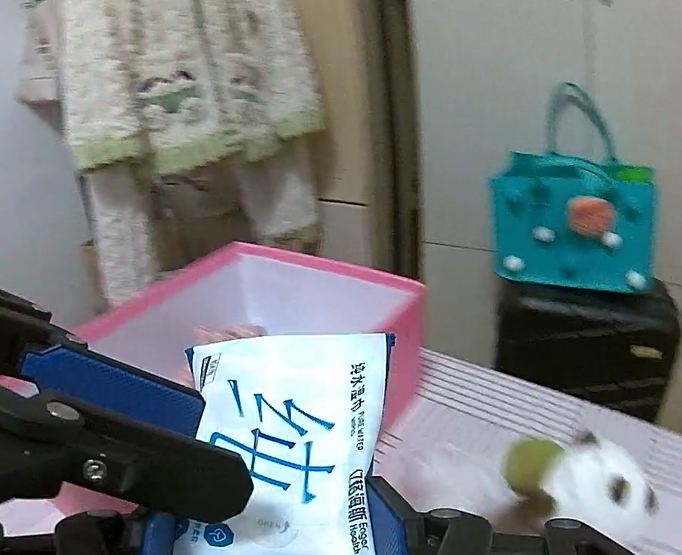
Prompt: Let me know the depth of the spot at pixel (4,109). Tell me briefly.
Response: The camera is 121.7 centimetres from the spot at pixel (4,109).

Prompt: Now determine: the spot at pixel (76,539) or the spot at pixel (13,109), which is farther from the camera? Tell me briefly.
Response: The spot at pixel (13,109), I'd say.

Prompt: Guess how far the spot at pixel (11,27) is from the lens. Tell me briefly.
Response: Depth: 117.2 centimetres.

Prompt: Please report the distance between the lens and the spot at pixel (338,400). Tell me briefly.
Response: It's 18.5 centimetres away.

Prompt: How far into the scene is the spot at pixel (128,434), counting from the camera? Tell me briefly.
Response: I'd say 9.8 centimetres.

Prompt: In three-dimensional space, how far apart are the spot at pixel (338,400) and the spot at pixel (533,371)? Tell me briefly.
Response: They're about 83.3 centimetres apart.

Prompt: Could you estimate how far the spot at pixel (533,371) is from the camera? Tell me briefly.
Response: I'd say 93.2 centimetres.

